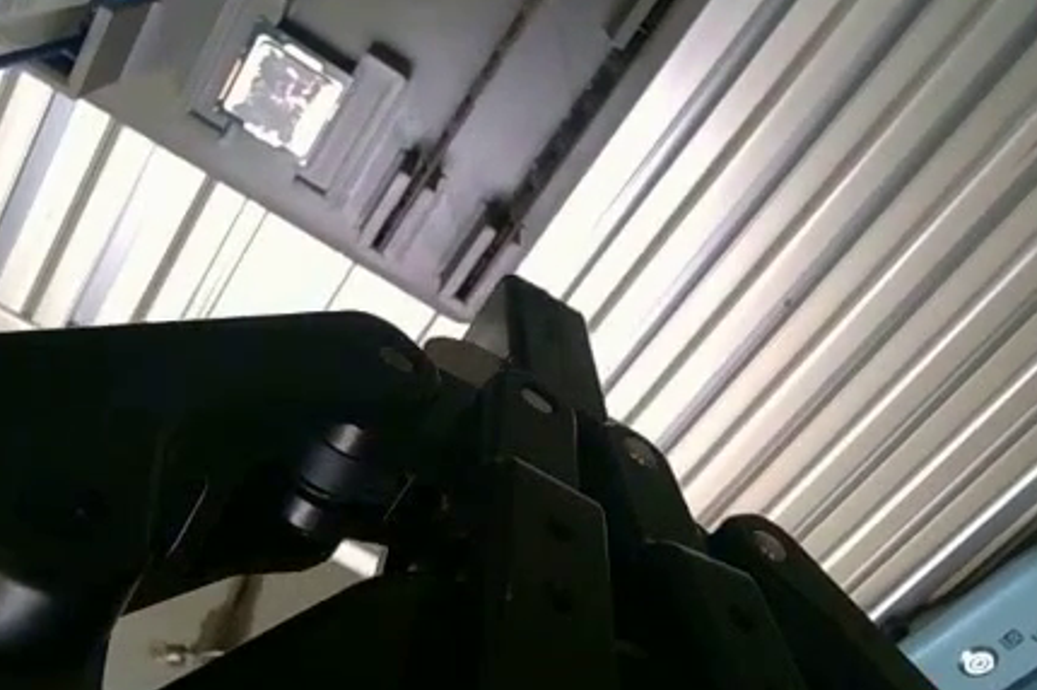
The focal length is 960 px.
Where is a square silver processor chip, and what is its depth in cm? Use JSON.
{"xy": [283, 92], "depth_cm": 32.9}
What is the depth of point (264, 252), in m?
0.376
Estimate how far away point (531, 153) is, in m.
0.346
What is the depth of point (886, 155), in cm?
35.1
